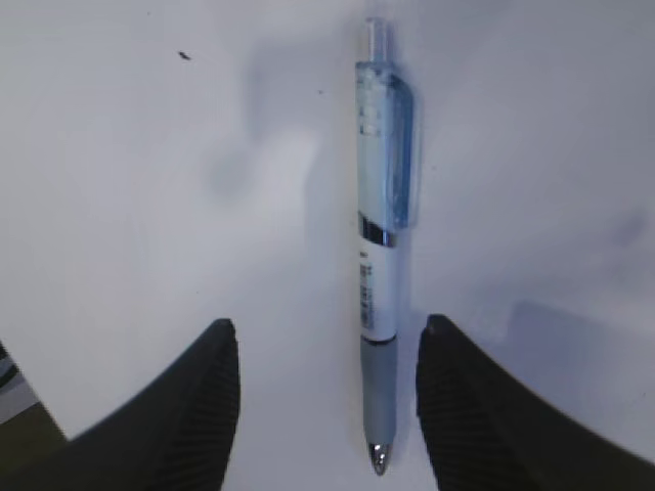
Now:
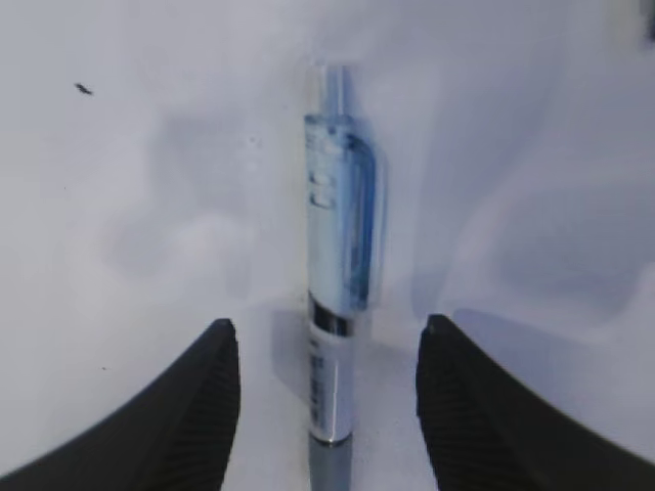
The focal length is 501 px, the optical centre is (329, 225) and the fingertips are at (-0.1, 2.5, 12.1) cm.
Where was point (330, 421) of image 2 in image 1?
[377, 323]
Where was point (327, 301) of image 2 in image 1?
[374, 216]
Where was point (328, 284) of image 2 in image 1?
[374, 202]
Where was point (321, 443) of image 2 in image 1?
[370, 343]
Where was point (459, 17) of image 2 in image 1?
out of view
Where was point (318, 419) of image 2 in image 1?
[367, 321]
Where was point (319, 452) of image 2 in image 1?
[369, 351]
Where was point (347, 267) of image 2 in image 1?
[390, 189]
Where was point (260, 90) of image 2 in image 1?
[320, 46]
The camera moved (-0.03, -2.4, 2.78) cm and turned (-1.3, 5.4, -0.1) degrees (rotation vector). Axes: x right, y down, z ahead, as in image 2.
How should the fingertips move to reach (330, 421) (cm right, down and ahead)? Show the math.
Match in image 1: (377, 323)
Lens distortion: small
With the camera's turn undone = (377, 323) rotated by (1.3, -5.4, 0.1) degrees = (329, 311)
Shift in y = 311 - 421 = -110 px
Pixels from centre = 311 - 225 = 86 px
Depth = (focal length * move down - pixels from centre * move ahead) / shift = (501 * (-2.4) - 86 * 2.78) / (-110) = (-1202.4 - 239.08) / (-110) = -1441.48 / (-110) = 13.1 cm
Right of the camera = (x - centre x) * depth / focal length = (330 - 329) * 13.1 / 501 = 0.0 cm
Down from the camera = (y - centre y) * depth / focal length = (421 - 225) * 13.1 / 501 = 5.1 cm
Offset = (right, down, depth) - fingertips = (0.0, 5.1, 13.1) - (-0.1, 2.5, 12.1) = (0.1, 2.6, 1.0) cm
Between the fingers? no
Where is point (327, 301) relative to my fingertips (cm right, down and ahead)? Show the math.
Match in image 1: (374, 216)
Lens distortion: small
With the camera's turn undone = (374, 216) rotated by (1.3, -5.4, 0.1) degrees = (327, 205)
Shift in y = 205 - 301 = -96 px
Pixels from centre = 205 - 225 = -20 px
Depth = (focal length * move down - pixels from centre * move ahead) / shift = (501 * (-2.4) - (-20) * 2.78) / (-96) = (-1202.4 - (-55.6)) / (-96) = -1146.8 / (-96) = 11.9 cm
Right of the camera = (x - centre x) * depth / focal length = (327 - 329) * 11.9 / 501 = 0.0 cm
Down from the camera = (y - centre y) * depth / focal length = (301 - 225) * 11.9 / 501 = 1.8 cm
Offset = (right, down, depth) - fingertips = (0.0, 1.8, 11.9) - (-0.1, 2.5, 12.1) = (0.1, -0.7, -0.2) cm
Between the fingers? yes
